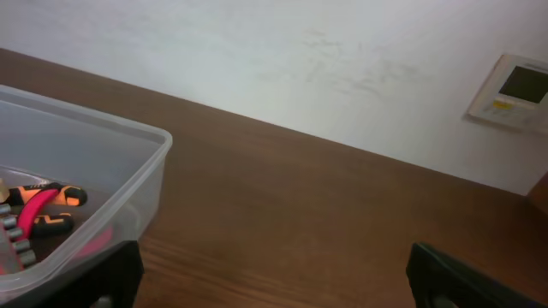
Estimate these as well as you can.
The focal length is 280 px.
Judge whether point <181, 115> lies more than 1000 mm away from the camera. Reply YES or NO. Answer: NO
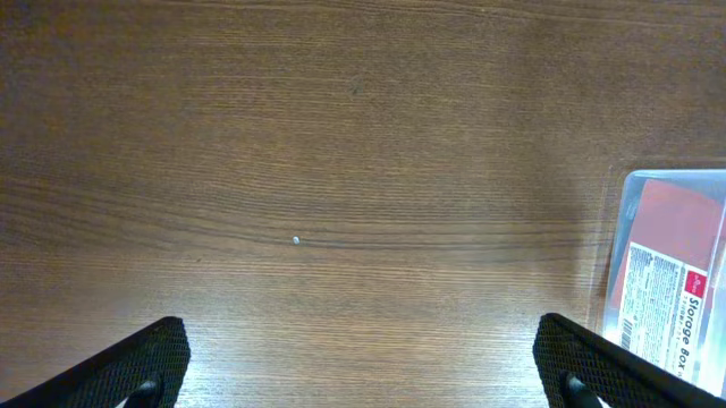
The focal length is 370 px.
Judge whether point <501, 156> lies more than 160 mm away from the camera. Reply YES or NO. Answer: YES
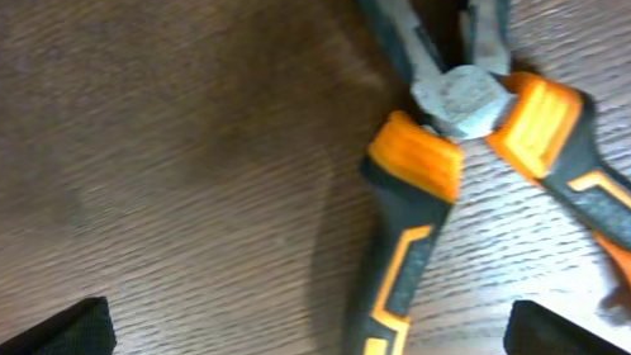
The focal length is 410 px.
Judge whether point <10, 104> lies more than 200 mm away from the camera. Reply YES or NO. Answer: NO
